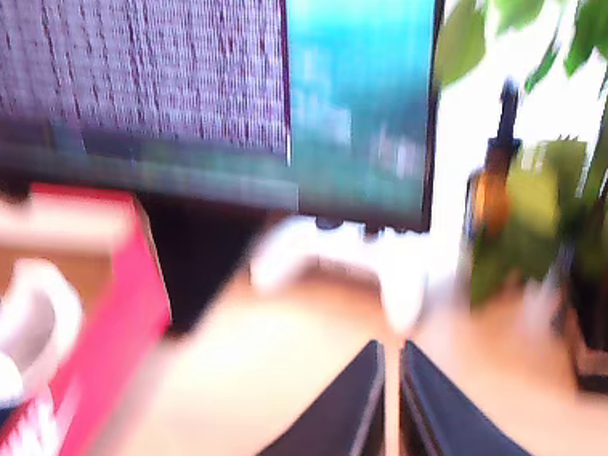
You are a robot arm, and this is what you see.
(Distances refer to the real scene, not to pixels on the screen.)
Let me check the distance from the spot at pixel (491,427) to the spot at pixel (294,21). 395 millimetres
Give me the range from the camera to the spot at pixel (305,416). 102 millimetres
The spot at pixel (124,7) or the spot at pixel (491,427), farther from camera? the spot at pixel (124,7)
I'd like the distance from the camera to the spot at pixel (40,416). 455 millimetres
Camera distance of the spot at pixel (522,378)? 540 millimetres
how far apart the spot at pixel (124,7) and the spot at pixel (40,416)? 263 millimetres
